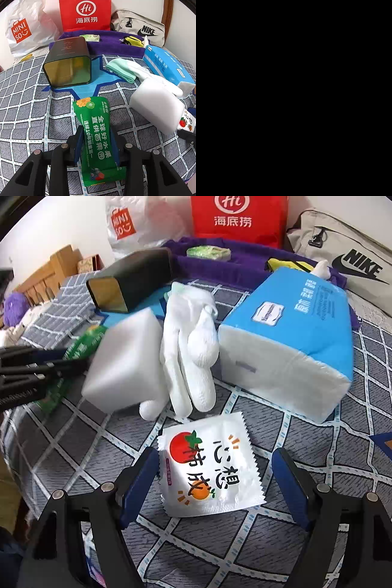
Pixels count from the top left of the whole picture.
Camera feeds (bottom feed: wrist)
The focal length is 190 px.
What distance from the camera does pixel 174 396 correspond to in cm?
11.7

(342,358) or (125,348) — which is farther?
(125,348)

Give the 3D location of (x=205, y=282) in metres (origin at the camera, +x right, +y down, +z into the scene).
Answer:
(0.010, -0.168, 0.251)

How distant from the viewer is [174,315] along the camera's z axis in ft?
0.488

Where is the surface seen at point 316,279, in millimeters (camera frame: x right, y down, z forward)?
(120, -121, 137)

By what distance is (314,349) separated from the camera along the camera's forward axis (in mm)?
86

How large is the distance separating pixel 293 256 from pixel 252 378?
1.192ft

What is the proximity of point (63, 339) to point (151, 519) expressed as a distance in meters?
0.256

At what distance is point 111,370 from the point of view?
0.110m

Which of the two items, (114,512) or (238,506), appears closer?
(114,512)

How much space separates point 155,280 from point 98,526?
294 mm

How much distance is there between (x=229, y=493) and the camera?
0.095 m

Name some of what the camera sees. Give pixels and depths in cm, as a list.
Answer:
- white glove (190, 352): 11.3 cm
- white tomato sachet (211, 468): 10.4 cm

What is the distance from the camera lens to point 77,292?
13.41 inches

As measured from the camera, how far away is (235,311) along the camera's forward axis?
112 mm

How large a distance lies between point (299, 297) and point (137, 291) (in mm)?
207

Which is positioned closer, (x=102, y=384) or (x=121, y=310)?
(x=102, y=384)

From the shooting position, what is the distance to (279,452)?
0.093 meters
